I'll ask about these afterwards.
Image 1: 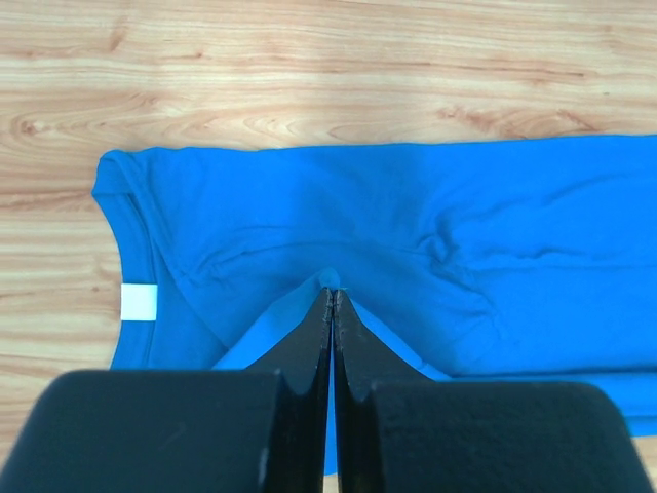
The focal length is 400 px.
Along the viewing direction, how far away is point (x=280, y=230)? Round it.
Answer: 29 centimeters
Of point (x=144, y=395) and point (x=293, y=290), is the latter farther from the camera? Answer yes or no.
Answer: Yes
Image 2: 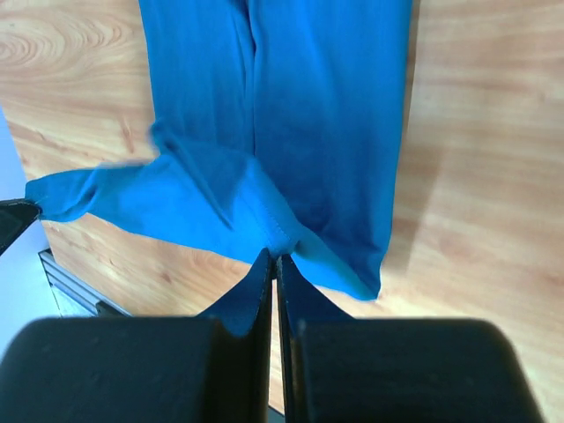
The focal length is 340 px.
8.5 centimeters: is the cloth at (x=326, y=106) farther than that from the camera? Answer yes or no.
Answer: Yes
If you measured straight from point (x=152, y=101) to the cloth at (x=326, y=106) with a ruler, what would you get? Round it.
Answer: 17 centimeters
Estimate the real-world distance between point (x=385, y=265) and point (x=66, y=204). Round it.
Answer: 22 centimeters
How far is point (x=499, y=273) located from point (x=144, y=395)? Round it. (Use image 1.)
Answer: 30 centimeters
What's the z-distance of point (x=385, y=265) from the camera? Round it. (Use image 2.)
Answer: 23 centimeters
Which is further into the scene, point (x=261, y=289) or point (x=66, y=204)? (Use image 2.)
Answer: Point (x=66, y=204)
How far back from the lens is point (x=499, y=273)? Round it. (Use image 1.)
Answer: 30 centimeters
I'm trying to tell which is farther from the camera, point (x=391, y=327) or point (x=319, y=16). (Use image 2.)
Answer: Point (x=319, y=16)
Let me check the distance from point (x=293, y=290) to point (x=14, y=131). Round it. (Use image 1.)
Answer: 23 centimeters
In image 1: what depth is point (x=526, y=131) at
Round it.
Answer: 31 centimeters
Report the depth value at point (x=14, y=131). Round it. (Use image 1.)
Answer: 28 centimeters
